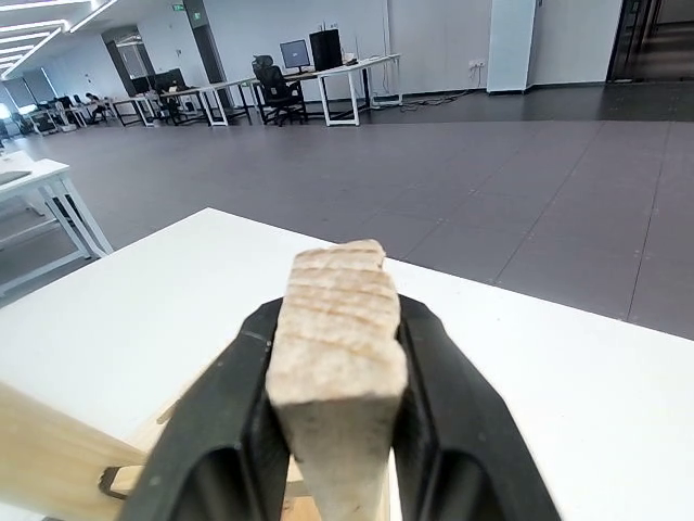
Estimate depth: the tilted leg at [336, 326]. I need it in centimeters. Digits only.
=> 6.9
Estimate depth: the surface at [110, 333]. I need it in centimeters. Digits only.
=> 47.5
Estimate depth: the surface at [369, 423]. I need it in centimeters. Digits only.
=> 6.3
Estimate depth: the surface at [129, 338]. I need it in centimeters. Digits only.
=> 46.0
Estimate depth: the surface at [135, 332]. I need it in centimeters. Digits only.
=> 46.7
Estimate depth: the surface at [570, 437]. I need it in centimeters. Digits only.
=> 25.9
